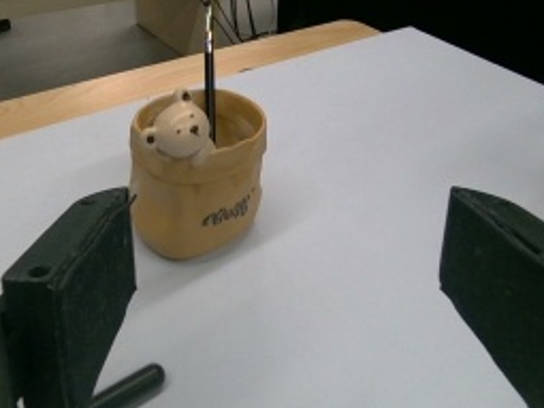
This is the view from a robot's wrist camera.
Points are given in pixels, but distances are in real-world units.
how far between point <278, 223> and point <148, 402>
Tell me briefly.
Close to 14.4 cm.
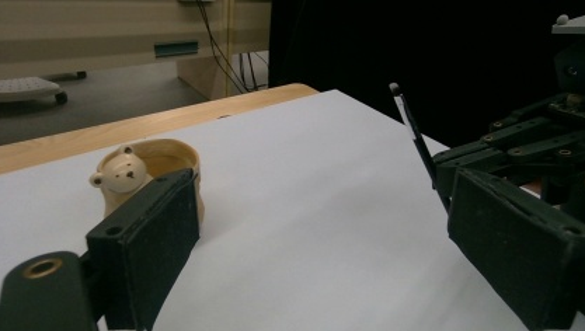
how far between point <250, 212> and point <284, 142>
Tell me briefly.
Close to 15.5 cm.
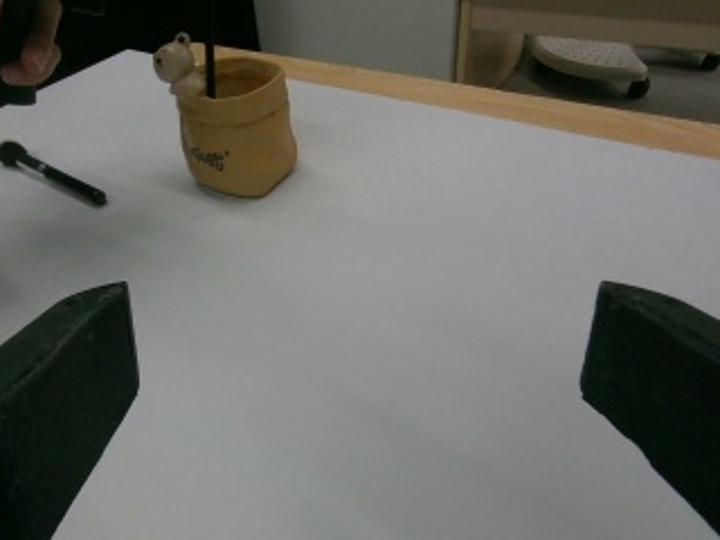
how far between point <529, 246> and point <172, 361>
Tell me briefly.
Close to 21.3 cm.
